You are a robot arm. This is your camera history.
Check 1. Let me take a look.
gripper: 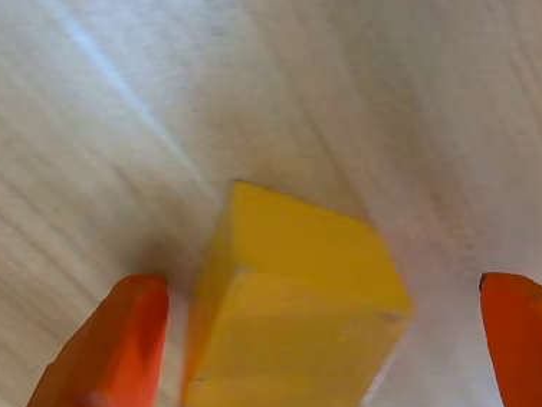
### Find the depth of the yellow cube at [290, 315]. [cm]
Approximately 11.1 centimetres

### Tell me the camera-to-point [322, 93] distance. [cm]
Approximately 13.0 centimetres

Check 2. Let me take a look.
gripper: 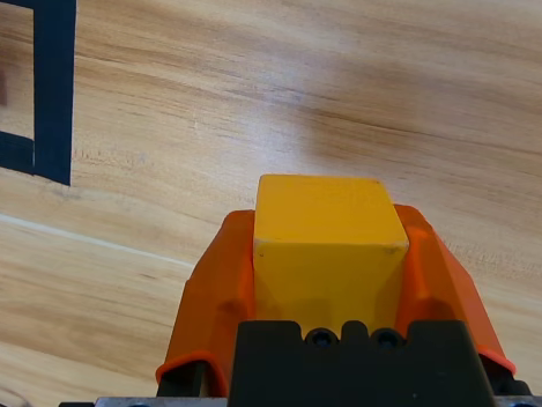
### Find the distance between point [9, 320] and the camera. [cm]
Approximately 28.7 centimetres

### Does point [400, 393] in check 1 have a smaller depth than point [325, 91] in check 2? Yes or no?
Yes

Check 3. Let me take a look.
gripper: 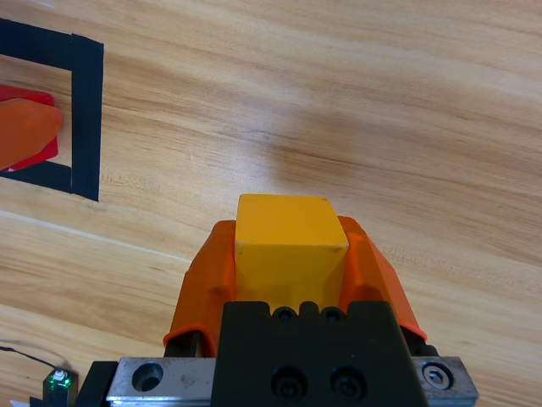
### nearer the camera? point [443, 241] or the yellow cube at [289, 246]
The yellow cube at [289, 246]

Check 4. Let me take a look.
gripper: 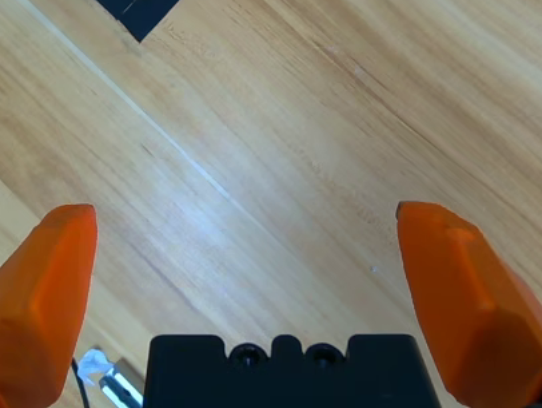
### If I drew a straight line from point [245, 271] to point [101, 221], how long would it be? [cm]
Approximately 9.1 centimetres

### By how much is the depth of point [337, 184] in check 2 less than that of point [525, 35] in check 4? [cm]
15.5 centimetres

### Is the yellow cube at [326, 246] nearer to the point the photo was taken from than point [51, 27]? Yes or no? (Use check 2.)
Yes

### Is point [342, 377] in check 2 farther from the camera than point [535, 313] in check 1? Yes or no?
No

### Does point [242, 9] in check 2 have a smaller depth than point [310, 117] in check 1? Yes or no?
No

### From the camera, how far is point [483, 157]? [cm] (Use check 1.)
Approximately 13.8 centimetres

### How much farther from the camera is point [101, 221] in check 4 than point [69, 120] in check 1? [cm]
17.5 centimetres

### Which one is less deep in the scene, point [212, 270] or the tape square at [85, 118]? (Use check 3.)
Point [212, 270]

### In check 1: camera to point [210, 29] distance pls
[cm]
Approximately 12.3 centimetres

